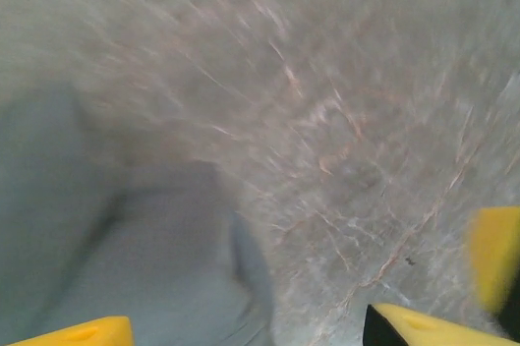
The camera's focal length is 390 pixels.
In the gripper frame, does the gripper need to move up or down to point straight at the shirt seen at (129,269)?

down

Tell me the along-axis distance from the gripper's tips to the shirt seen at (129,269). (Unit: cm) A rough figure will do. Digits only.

9

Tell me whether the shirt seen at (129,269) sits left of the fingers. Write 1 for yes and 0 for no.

1

